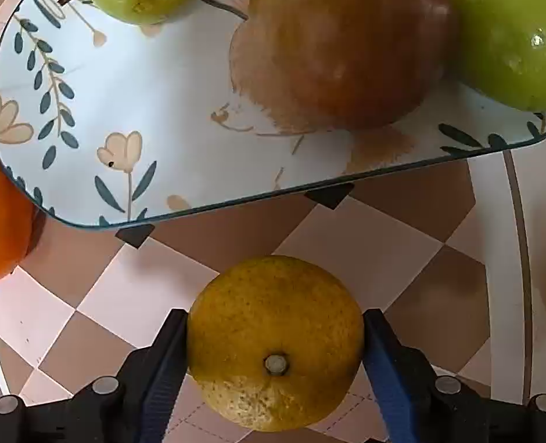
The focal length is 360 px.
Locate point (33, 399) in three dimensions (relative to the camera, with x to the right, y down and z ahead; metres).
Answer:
(-0.136, 0.101, 0.150)

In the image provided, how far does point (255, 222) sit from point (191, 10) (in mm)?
98

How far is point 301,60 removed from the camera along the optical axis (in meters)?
0.08

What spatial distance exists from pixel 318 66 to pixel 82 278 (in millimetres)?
134

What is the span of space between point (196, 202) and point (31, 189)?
71mm

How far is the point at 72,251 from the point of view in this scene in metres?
0.15

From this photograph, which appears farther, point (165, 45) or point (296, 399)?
point (165, 45)

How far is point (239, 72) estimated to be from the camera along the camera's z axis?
13.2 cm

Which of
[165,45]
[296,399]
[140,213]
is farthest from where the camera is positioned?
[165,45]

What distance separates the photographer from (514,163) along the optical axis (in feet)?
0.43

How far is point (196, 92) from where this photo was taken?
134 mm

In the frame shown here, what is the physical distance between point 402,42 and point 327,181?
48mm

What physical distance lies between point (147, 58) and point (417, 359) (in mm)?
151

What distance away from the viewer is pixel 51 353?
148 millimetres

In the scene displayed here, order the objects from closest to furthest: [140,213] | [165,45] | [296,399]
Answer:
[296,399] < [140,213] < [165,45]

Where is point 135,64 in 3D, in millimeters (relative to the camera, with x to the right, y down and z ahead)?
(-60, -69, 136)

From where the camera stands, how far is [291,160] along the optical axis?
0.388 ft

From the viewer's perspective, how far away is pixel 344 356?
0.09 metres

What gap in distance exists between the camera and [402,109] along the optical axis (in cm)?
9.3

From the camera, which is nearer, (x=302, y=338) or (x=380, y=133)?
(x=302, y=338)

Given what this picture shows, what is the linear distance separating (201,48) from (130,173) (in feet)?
0.19

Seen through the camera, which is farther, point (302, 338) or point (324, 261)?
point (324, 261)

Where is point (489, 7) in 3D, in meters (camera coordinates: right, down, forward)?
(0.067, -0.066, 0.080)
